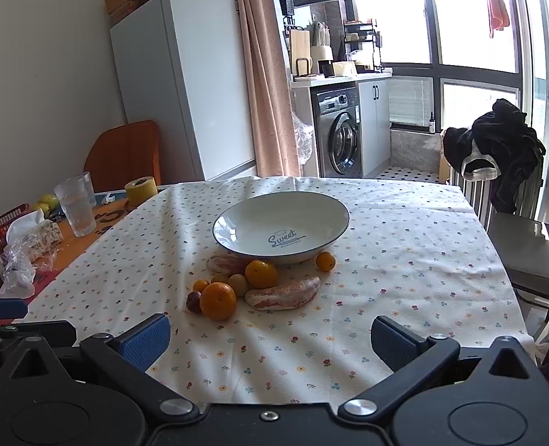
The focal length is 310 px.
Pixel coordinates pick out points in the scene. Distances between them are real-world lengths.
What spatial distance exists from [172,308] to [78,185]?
1.378ft

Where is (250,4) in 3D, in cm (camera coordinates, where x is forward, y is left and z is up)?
(119.1, 10.3, 101.4)

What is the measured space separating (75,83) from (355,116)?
1817mm

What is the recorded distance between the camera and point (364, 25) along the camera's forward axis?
2.41 metres

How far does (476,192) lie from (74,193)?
1.43m

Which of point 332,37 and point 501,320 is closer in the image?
point 501,320

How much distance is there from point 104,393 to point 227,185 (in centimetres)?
71.0

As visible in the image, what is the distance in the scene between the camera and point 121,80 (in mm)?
1317

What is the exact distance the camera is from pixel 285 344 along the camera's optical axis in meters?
0.30

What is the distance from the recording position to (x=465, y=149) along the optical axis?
1089 mm

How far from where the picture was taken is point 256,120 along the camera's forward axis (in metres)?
1.40

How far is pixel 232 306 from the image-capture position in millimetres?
340

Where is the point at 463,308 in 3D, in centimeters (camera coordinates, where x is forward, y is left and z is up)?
(30.1, -21.6, -9.4)

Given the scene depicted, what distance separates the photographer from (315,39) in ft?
7.82

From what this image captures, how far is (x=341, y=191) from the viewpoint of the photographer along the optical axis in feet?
2.07

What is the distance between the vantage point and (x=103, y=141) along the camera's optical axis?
1327mm

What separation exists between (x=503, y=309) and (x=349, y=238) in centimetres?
25.1

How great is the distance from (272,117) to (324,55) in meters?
1.08

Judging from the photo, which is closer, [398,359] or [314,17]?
[398,359]

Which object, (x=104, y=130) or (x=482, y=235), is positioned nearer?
(x=482, y=235)

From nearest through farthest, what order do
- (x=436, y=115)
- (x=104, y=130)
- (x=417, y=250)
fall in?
(x=417, y=250) < (x=104, y=130) < (x=436, y=115)

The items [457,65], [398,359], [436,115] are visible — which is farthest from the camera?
[436,115]

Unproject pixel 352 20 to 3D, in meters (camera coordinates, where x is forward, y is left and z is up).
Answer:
(2.517, -0.755, 1.975)
